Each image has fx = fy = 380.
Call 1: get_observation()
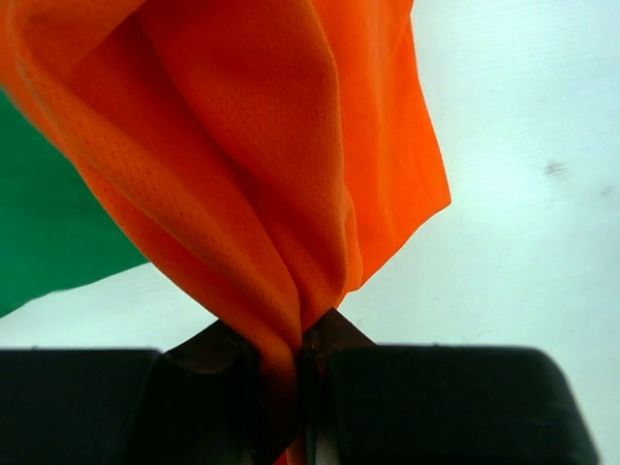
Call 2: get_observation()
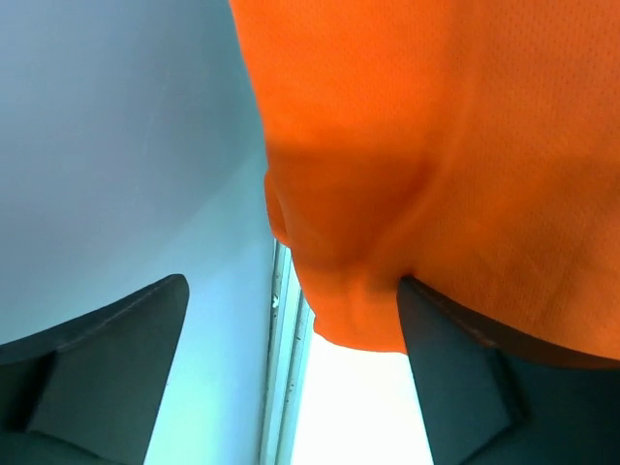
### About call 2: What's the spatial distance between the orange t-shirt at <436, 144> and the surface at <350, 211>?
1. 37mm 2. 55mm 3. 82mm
1. 37mm

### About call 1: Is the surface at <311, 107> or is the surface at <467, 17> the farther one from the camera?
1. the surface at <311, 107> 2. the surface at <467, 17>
2. the surface at <467, 17>

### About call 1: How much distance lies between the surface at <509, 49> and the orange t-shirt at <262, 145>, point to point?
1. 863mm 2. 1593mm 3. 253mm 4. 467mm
3. 253mm

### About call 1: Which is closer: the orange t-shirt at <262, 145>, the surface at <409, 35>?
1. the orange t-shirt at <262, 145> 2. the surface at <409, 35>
1. the orange t-shirt at <262, 145>

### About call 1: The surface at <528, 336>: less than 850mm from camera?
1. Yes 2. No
1. Yes

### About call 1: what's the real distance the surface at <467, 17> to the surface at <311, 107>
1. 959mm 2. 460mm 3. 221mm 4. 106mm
3. 221mm

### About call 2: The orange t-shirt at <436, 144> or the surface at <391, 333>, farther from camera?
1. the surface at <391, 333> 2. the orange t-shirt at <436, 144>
1. the surface at <391, 333>

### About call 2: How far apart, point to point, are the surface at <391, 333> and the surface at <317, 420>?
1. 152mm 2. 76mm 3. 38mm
1. 152mm

